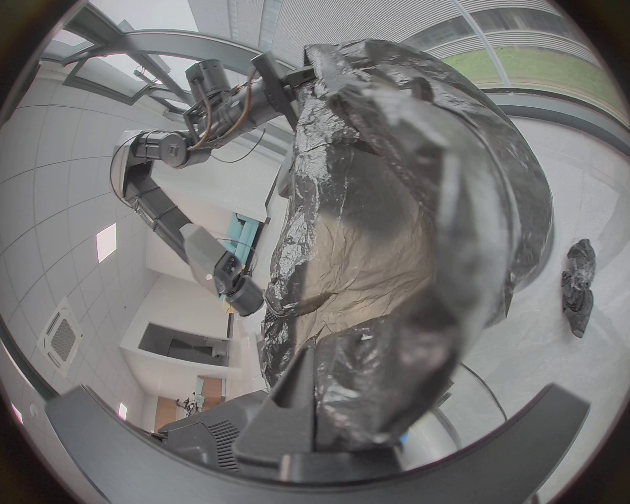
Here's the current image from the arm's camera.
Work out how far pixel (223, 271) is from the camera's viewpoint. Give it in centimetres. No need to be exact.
around 35 centimetres
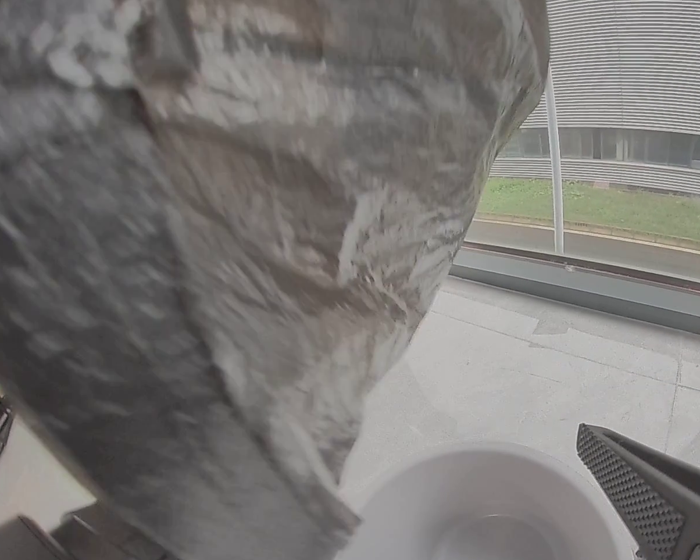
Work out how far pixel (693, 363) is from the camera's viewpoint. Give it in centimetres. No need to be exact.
around 27 centimetres
